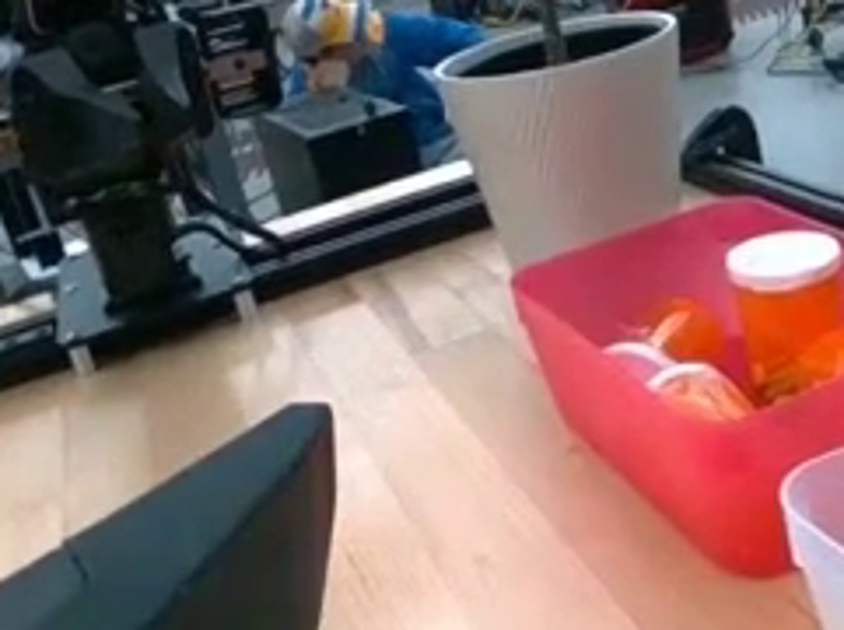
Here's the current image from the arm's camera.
[request] Swinging the camera right or left would put the white pot at pixel <565, 127> closer to the centre of view. Which is it?
[reply] right
[request] Which half of the photo, left or right, would you crop off to keep the white pot at pixel <565, 127>?
[reply] left
